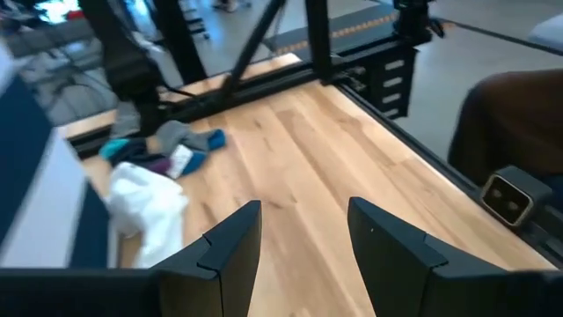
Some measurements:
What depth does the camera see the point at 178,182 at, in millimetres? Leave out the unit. 445
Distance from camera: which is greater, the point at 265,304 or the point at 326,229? point at 326,229
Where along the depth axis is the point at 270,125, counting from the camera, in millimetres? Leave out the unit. 522
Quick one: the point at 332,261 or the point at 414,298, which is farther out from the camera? point at 332,261
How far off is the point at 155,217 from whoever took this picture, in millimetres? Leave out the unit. 337
